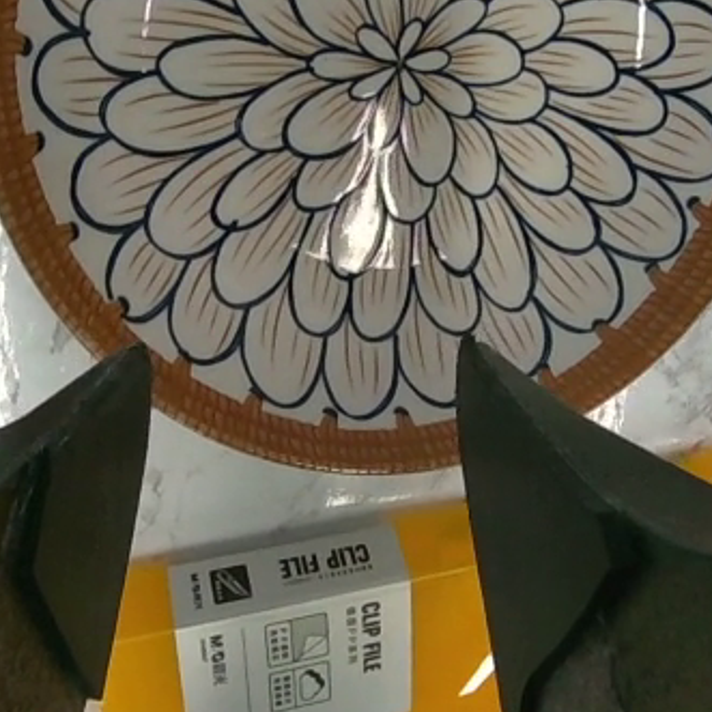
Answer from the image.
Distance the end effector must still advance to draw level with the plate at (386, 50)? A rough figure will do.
Approx. 10 cm.
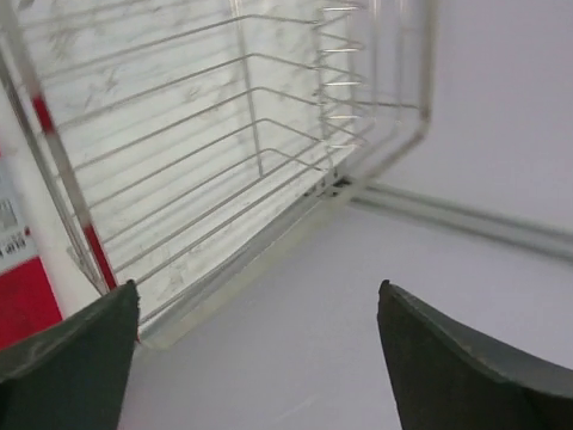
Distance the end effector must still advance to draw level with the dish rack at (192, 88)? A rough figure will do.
Approx. 29 cm.
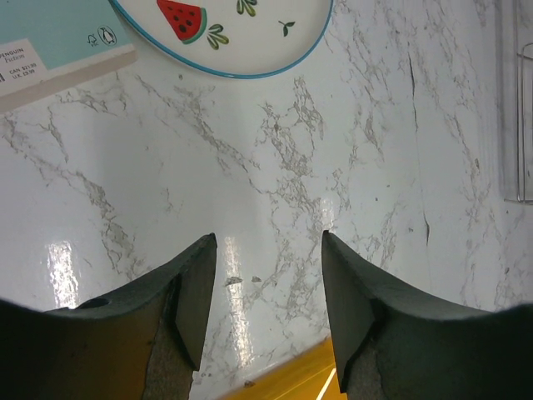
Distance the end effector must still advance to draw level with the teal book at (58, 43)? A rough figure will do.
Approx. 12 cm.
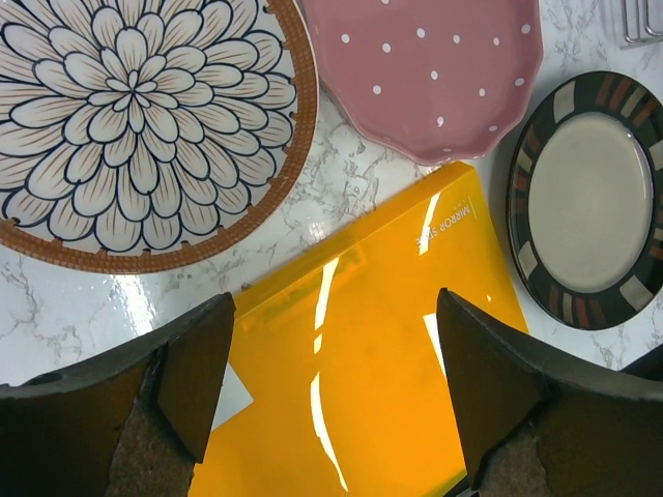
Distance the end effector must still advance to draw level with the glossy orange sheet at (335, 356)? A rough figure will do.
Approx. 5 cm.
